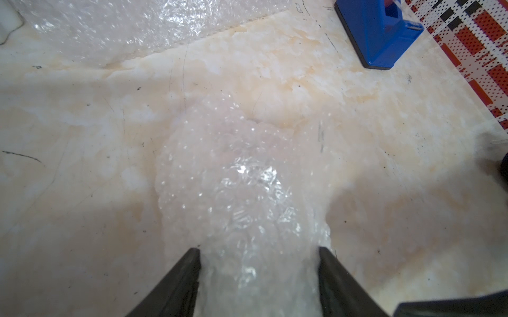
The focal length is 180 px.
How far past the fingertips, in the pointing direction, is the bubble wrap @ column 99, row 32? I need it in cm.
9.3 cm

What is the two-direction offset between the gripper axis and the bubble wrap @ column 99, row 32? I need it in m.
left by 0.115 m, then up by 0.106 m

